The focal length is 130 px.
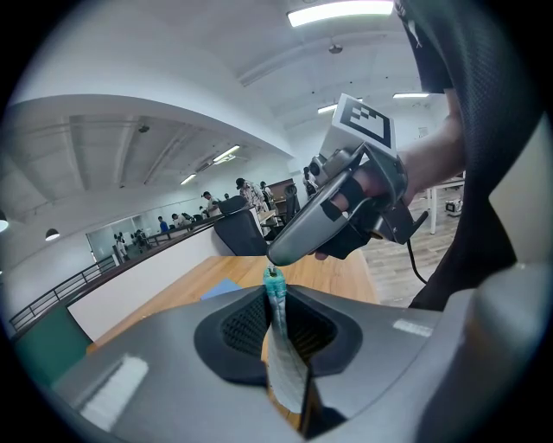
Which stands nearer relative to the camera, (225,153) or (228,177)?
(225,153)

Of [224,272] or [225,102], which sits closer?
[224,272]

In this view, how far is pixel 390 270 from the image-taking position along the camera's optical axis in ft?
3.723

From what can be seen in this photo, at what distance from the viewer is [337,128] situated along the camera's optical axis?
94 millimetres

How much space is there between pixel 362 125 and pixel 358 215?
0.094m

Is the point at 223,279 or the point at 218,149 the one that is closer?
the point at 223,279

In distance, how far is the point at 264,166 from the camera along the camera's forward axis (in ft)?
15.196

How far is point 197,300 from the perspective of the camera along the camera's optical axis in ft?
1.503

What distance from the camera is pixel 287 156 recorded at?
3880 millimetres

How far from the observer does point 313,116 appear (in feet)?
11.487

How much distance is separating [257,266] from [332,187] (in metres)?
0.611

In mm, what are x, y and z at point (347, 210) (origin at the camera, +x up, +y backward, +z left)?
(9, -114, -67)

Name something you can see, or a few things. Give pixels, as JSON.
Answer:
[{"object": "fabric", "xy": [282, 351]}]

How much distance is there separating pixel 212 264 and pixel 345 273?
30.27 inches

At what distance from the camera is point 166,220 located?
4.407m

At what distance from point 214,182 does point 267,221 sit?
4.220 metres

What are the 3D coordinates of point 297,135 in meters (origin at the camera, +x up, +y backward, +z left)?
(2.885, -3.959, -0.722)

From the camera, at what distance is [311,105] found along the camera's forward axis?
118.46 inches
